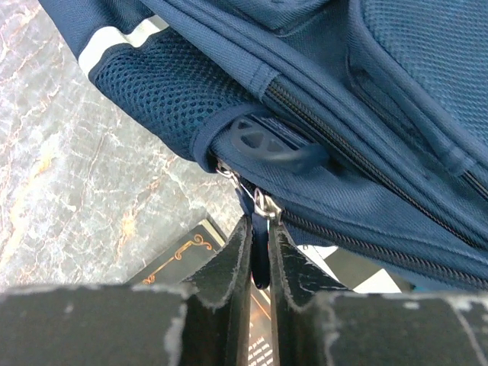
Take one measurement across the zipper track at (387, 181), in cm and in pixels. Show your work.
Actual size: about 9.0 cm
Opposite edges: (268, 87), (470, 246)
Size in the image = sqrt((470 - 268)^2 + (246 - 87)^2) = 257 px
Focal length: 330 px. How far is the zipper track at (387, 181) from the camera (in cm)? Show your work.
Depth = focal length * actual size / size in the image = 330 * 9.0 / 257 = 11.6 cm
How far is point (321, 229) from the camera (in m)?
0.124
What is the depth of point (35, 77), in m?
0.303
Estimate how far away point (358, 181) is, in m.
0.125
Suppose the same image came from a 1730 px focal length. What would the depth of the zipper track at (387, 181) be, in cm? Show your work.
Depth = focal length * actual size / size in the image = 1730 * 9.0 / 257 = 60.6 cm
